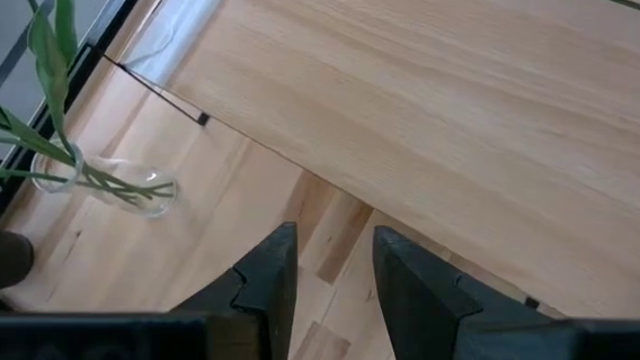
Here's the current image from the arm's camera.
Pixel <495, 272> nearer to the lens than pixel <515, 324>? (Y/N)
N
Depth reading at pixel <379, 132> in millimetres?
251 mm
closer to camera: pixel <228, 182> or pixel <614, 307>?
Pixel <614, 307>
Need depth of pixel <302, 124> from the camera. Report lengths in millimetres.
260 mm
